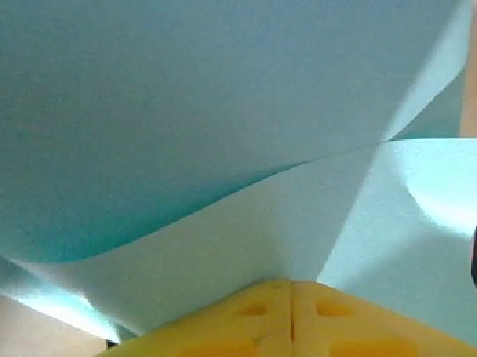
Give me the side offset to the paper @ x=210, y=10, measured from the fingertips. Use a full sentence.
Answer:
To line the gripper up with the paper @ x=210, y=10, it needs to move 1.0 centimeters left.
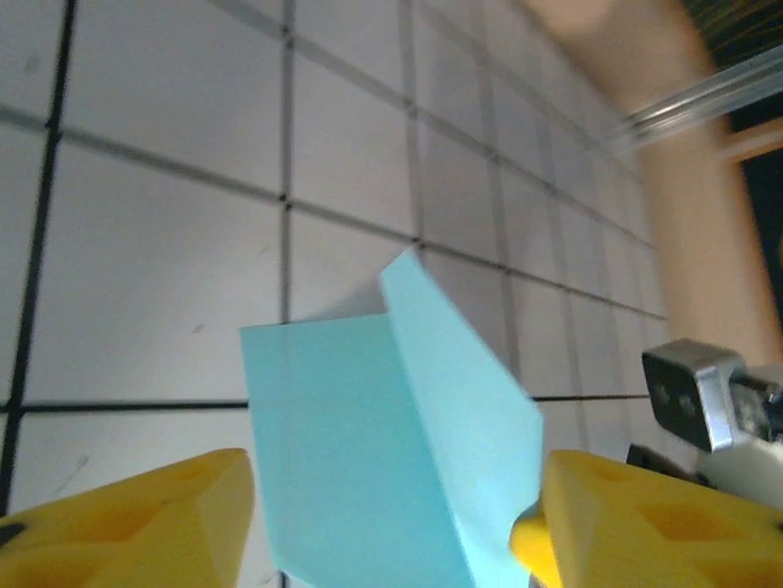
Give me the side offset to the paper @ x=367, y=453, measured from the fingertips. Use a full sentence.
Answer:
To line the gripper up with the paper @ x=367, y=453, it needs to move 1.3 centimeters left.
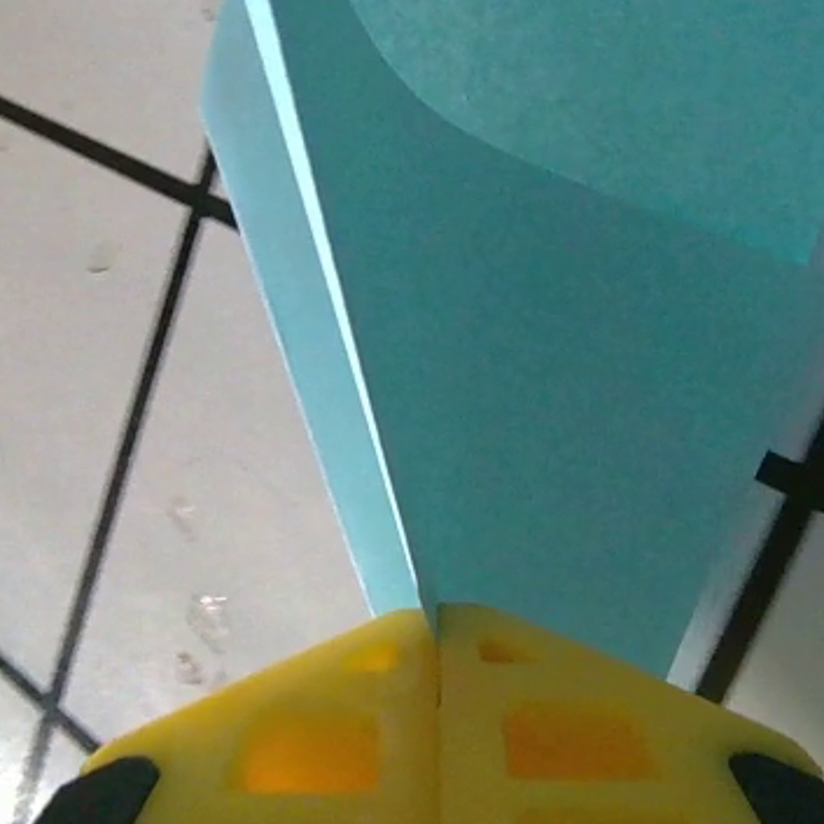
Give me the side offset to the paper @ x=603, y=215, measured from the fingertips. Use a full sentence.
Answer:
To line the gripper up with the paper @ x=603, y=215, it needs to move 2.1 centimeters right.
